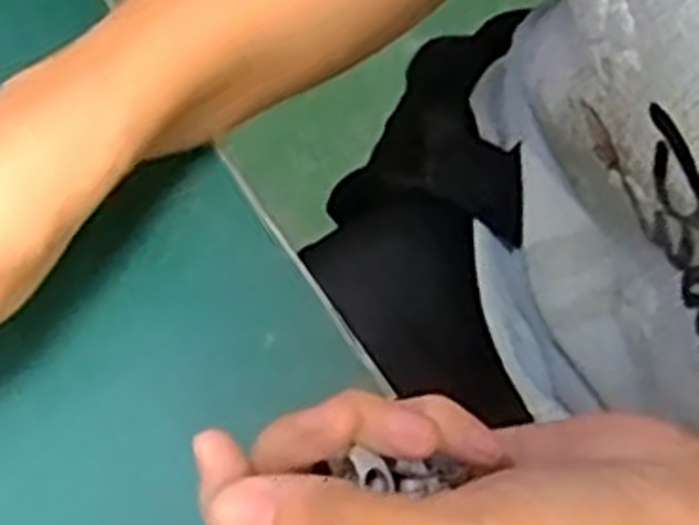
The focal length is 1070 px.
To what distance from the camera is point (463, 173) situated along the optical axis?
46.3 cm

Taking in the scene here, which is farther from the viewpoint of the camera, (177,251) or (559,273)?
(559,273)

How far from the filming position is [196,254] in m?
0.34

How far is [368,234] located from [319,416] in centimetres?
26.8

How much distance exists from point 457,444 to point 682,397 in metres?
0.11

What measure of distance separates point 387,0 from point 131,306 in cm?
13.8

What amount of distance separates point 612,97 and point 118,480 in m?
0.17

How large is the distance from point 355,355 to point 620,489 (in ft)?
0.38

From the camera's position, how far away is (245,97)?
1.138 ft

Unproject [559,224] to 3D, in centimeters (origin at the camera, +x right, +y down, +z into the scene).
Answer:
(7.5, -1.3, 38.7)

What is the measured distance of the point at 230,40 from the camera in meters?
0.32

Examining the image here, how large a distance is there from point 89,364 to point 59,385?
11 millimetres

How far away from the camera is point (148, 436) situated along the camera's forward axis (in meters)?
0.32

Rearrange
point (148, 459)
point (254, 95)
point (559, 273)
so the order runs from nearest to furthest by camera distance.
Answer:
point (148, 459)
point (254, 95)
point (559, 273)

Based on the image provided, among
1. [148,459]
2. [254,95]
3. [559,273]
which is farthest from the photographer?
[559,273]

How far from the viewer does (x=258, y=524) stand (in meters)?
0.22

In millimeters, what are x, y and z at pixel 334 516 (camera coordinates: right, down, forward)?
(-3, 51, 213)

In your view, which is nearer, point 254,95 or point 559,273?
point 254,95

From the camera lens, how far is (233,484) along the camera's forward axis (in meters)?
0.22

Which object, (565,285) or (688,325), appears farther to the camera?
(565,285)

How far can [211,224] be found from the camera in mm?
346

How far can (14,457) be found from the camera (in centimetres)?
30.9

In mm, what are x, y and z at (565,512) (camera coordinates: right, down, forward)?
(44, 51, 216)
